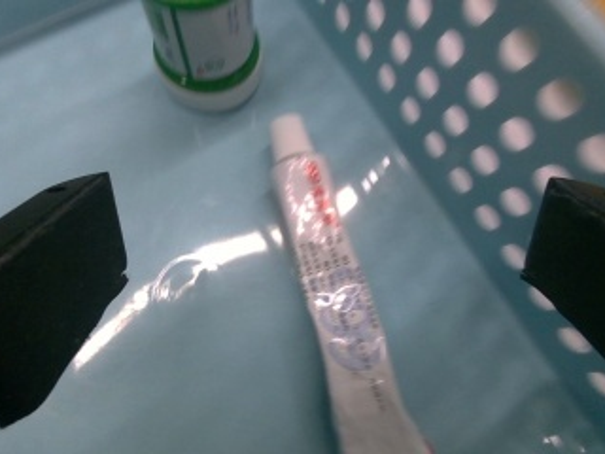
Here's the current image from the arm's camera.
Question: Distance between the surface at x=69, y=193 and the surface at x=171, y=212 please
(Unit: cm)
Answer: 7.8 cm

Question: Is the surface at x=65, y=280 more distant from the camera than 3 cm?
Answer: Yes

Question: Determine whether the surface at x=242, y=436 or the surface at x=69, y=193 is closer to the camera.
Answer: The surface at x=69, y=193

Question: What is the distance between the camera and the surface at x=142, y=72? (Unit: cm)
Answer: 16.3 cm

